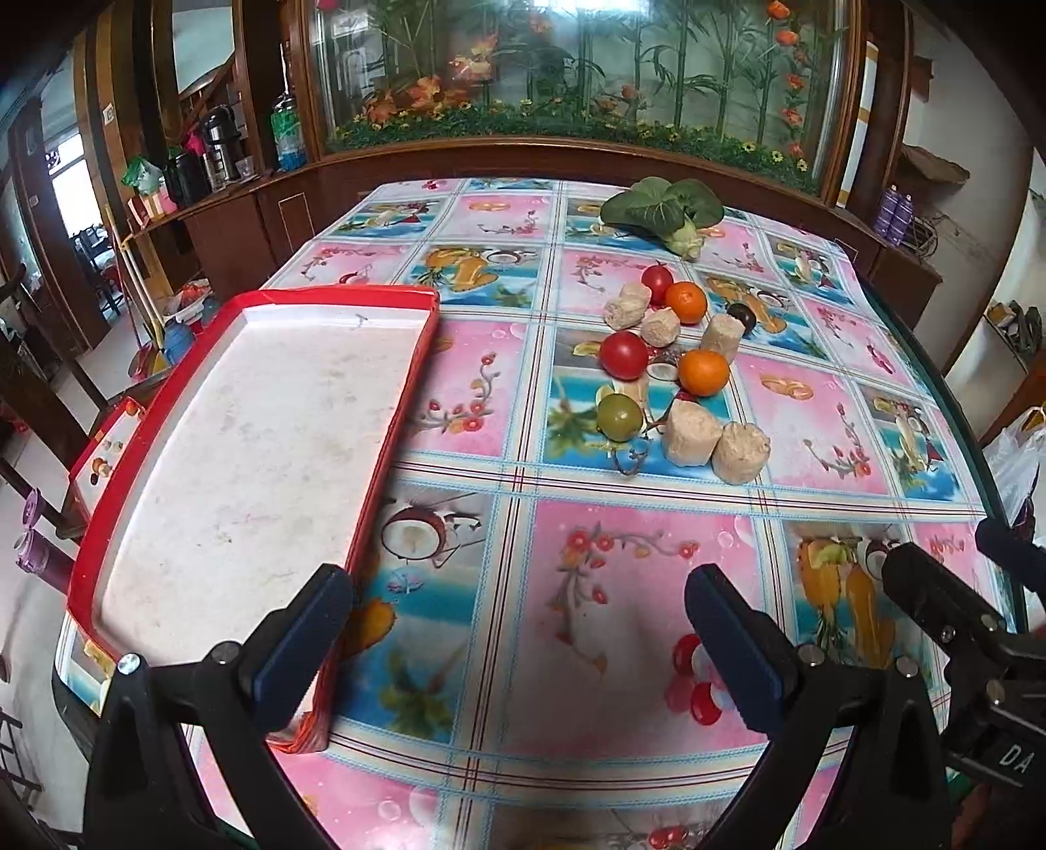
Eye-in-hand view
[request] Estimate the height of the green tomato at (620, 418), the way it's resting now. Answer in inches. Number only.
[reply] 0.9
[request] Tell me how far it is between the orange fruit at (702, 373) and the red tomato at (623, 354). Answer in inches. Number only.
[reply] 2.0
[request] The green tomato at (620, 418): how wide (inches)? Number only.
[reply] 1.1
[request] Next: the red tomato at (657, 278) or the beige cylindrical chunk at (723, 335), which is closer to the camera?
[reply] beige cylindrical chunk
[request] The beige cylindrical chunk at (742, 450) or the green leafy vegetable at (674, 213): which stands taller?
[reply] green leafy vegetable
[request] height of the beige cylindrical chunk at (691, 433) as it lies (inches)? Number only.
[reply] 1.1
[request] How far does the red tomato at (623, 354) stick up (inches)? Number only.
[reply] 1.1
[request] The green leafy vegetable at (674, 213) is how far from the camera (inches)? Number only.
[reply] 13.9
